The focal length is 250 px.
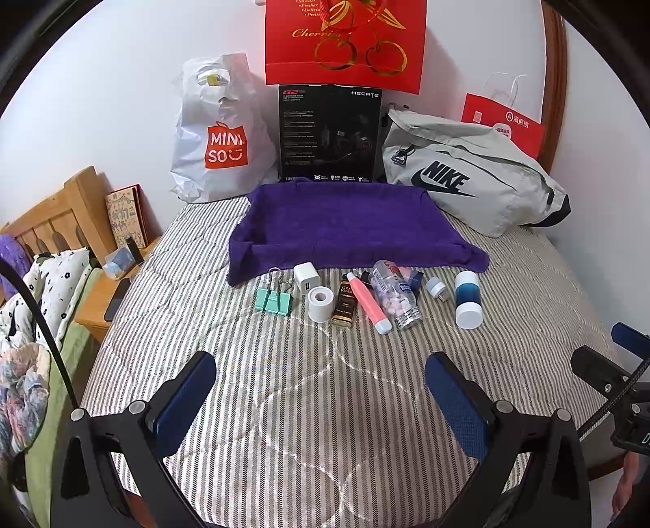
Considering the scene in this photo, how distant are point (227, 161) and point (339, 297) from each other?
0.342m

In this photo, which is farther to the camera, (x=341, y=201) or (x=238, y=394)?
(x=341, y=201)

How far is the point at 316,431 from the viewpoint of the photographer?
0.648 ft

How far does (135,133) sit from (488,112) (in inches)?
36.80

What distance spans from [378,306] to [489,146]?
41.0 centimetres

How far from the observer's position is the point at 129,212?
2.000 feet

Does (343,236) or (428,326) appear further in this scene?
(343,236)

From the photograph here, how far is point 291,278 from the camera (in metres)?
0.334

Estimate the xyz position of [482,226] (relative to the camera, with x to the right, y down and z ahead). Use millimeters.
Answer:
(322, -112, 414)

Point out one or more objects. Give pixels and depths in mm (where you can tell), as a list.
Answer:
- dark mini bottle (344, 303): 293 mm
- grey Nike bag (466, 174): 387 mm
- white Miniso bag (215, 137): 387 mm
- black box (330, 135): 461 mm
- wooden headboard (53, 219)
- nightstand (97, 302)

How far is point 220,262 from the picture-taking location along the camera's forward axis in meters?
0.360

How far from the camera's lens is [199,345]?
25.7cm

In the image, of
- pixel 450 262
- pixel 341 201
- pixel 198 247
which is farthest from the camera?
pixel 341 201

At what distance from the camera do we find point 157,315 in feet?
0.937

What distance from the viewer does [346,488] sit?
158 millimetres

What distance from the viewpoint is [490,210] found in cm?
38.3

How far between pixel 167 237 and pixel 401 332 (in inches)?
17.14

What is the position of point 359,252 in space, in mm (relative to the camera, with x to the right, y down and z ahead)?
(51, -39, 332)
